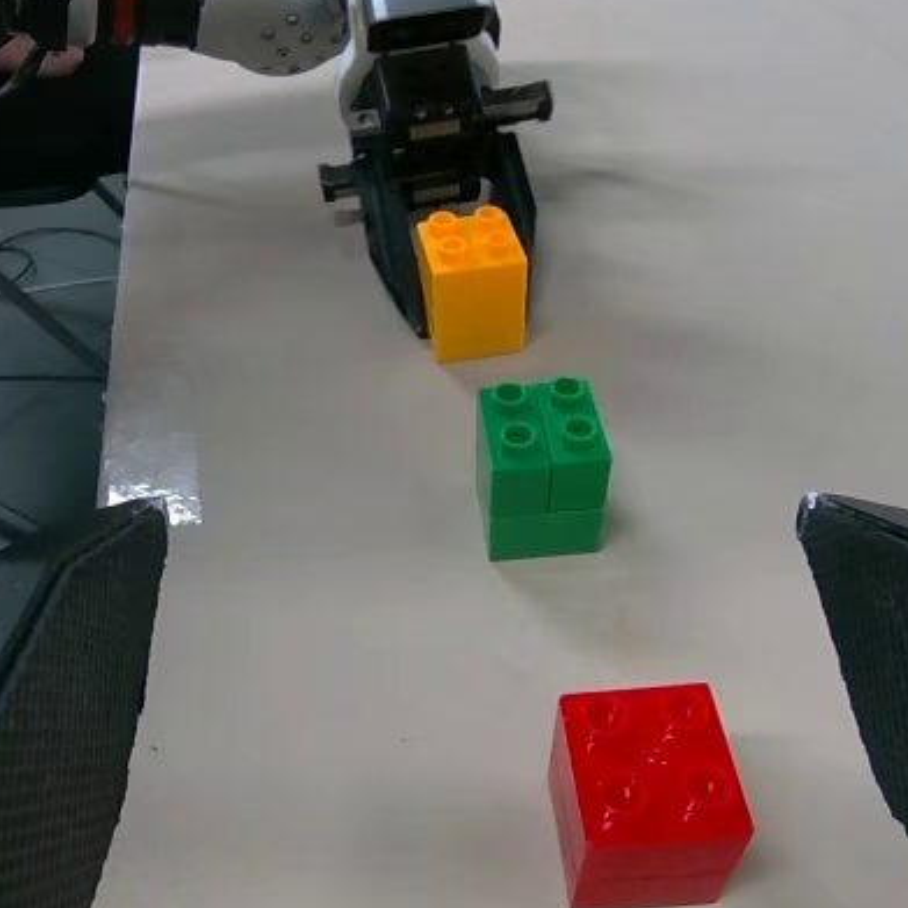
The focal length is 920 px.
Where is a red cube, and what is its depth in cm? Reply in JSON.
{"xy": [653, 797], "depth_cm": 16.0}
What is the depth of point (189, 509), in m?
0.269
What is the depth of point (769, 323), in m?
0.312
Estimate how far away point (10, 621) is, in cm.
6.8
